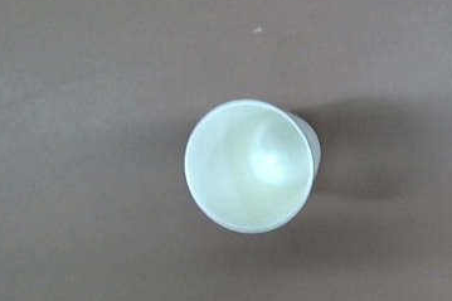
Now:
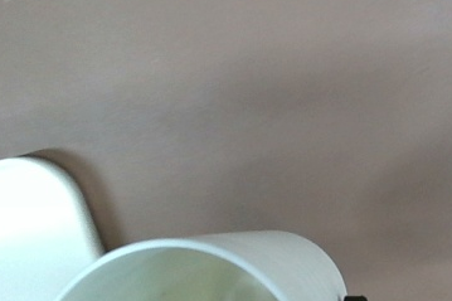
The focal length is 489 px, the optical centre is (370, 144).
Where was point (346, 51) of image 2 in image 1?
[80, 58]
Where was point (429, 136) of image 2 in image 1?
[128, 125]
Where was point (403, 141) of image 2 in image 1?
[110, 126]
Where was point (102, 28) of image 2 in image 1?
out of view
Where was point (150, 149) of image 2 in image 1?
out of view
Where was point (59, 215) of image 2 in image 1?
out of view
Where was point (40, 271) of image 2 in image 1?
out of view
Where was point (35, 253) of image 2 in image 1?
out of view
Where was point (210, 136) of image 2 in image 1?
out of view
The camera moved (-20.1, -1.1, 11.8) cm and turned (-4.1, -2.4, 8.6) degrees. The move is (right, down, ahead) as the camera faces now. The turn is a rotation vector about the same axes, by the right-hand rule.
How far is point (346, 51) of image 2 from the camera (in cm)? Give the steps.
Match in image 1: (80, 58)
Lens distortion: small
Corrected for the turn = (80, 58) rotated by (4.1, 2.4, -8.6) degrees = (92, 67)
Shift in x = 92 - 346 = -254 px
Pixels from centre = 92 - 370 = -278 px
Depth = (focal length * move right - pixels from centre * move ahead) / shift = (489 * (-20.1) - (-278) * 11.8) / (-254) = (-9828.9 - (-3280.4)) / (-254) = -6548.5 / (-254) = 25.8 cm
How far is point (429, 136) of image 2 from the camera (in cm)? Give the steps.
Match in image 1: (128, 125)
Lens distortion: small
Corrected for the turn = (128, 125) rotated by (4.1, 2.4, -8.6) degrees = (150, 125)
Shift in x = 150 - 429 = -279 px
Pixels from centre = 150 - 370 = -220 px
Depth = (focal length * move right - pixels from centre * move ahead) / shift = (489 * (-20.1) - (-220) * 11.8) / (-279) = (-9828.9 - (-2596)) / (-279) = -7232.9 / (-279) = 25.9 cm
